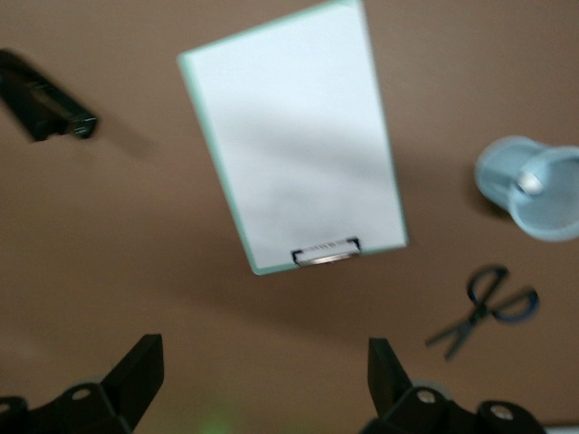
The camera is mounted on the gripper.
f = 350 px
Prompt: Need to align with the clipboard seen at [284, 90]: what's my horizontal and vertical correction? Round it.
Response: Right by 0.00 meters, then up by 0.18 meters

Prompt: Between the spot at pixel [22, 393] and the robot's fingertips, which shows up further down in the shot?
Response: The spot at pixel [22, 393]

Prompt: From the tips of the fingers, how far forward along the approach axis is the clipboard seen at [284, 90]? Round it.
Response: 0.29 meters

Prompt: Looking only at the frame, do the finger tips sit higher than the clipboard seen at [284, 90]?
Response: No

